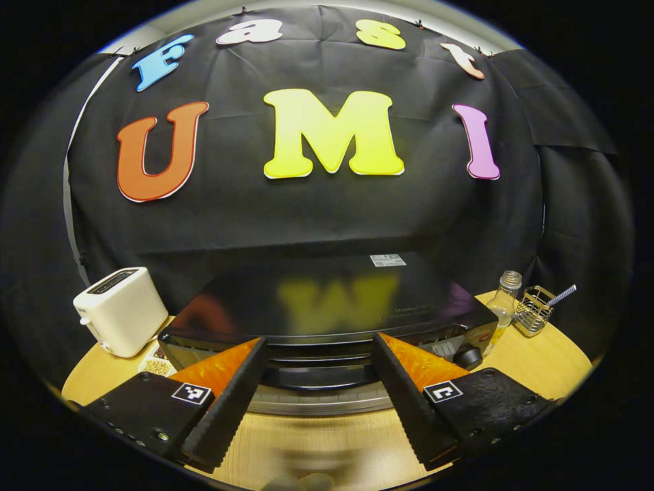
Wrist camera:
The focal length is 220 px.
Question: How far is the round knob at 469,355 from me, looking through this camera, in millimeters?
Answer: 143 mm

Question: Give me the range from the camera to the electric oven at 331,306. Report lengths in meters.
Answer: 0.182 m

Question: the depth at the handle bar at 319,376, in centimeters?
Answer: 13.2 cm

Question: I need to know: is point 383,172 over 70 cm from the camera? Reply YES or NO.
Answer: NO

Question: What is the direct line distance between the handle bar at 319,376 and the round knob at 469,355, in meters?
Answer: 0.137 m

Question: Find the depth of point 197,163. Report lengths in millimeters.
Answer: 390 mm

